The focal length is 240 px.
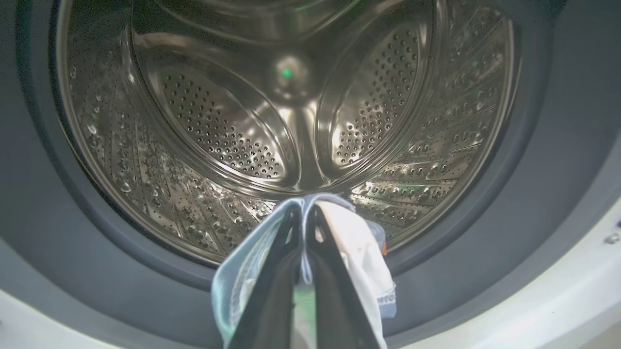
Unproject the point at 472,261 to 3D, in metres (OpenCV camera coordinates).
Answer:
(0.120, 0.069, 0.176)

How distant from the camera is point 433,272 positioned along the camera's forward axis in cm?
19.5

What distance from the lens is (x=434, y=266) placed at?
7.77 inches

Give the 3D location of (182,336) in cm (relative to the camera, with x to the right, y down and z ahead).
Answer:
(-9.0, 11.7, 16.4)

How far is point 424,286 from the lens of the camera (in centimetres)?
19.2

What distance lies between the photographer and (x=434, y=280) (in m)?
0.19

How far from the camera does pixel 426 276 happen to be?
19.7cm

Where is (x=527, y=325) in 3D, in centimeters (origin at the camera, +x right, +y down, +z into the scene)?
(15.7, 11.3, 16.5)

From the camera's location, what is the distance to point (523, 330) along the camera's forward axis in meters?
0.17

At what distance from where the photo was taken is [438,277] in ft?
0.62

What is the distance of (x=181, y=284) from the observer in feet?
0.65

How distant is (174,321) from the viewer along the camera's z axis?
17.0 centimetres
